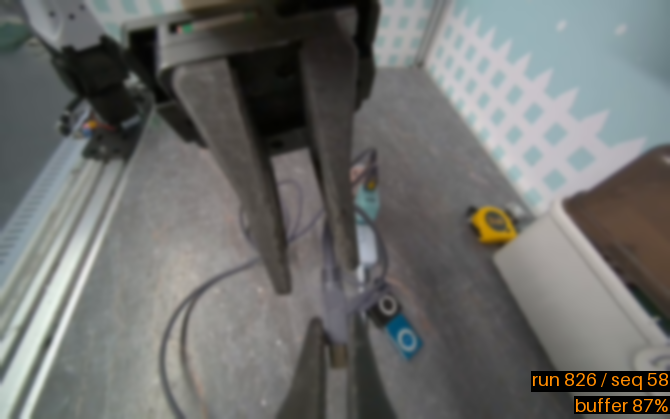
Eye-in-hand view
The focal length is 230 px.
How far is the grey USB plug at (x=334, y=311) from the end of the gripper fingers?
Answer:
That's about 0.6 inches.
